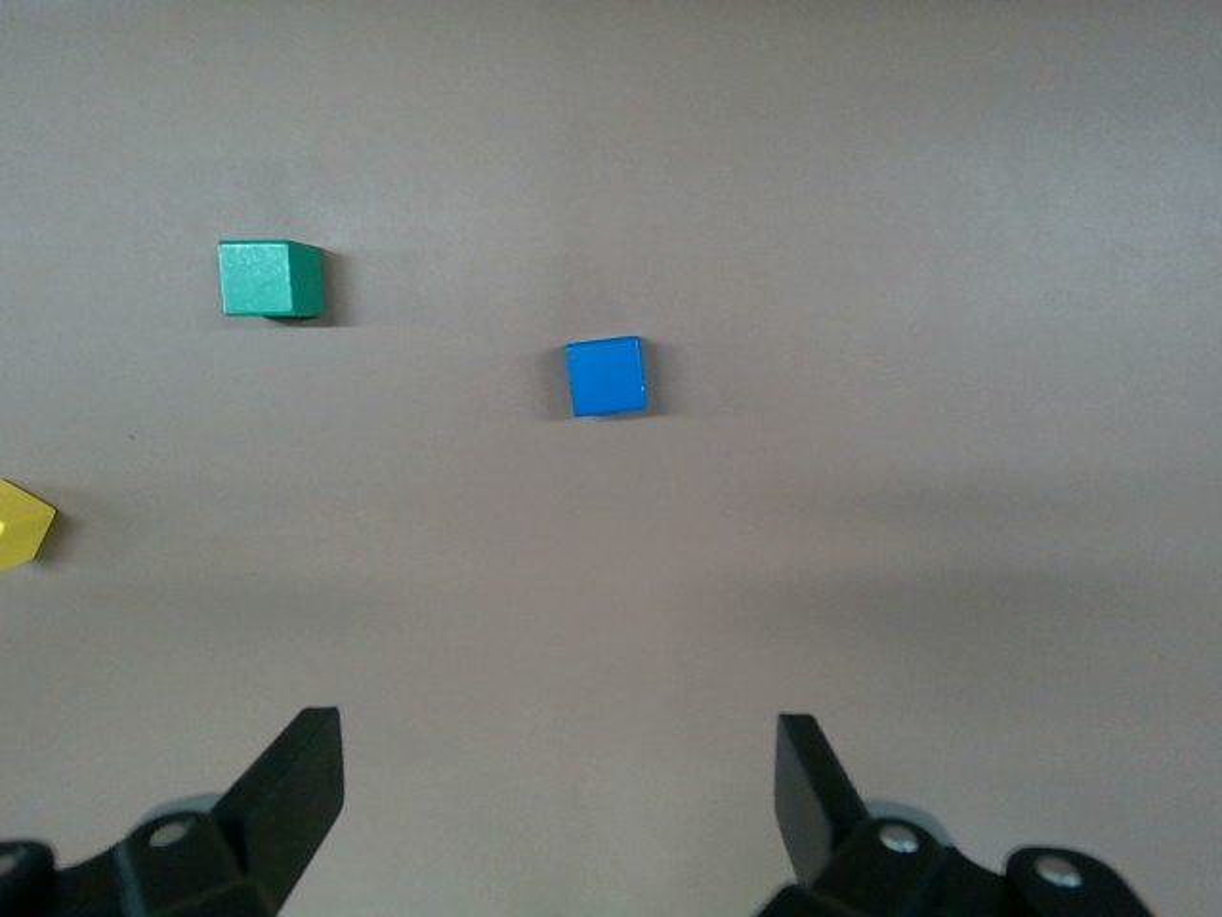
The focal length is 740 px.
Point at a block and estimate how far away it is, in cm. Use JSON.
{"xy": [270, 276], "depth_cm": 49.5}
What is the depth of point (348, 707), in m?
0.605
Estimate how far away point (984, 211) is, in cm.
51.7
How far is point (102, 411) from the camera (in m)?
0.566
